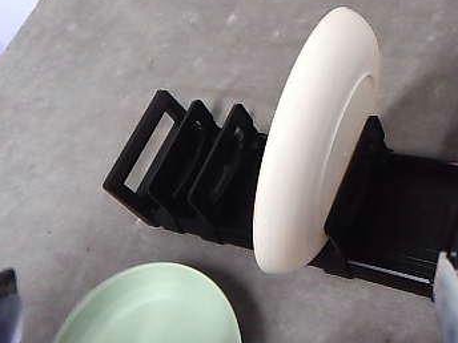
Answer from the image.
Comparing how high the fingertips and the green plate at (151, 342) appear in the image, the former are higher.
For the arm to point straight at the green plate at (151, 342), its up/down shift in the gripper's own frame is 26.6 cm down.
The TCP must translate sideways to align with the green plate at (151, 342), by 7.4 cm left.
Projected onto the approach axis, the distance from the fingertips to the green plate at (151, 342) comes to 33.1 cm.
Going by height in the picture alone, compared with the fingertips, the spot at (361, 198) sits higher.
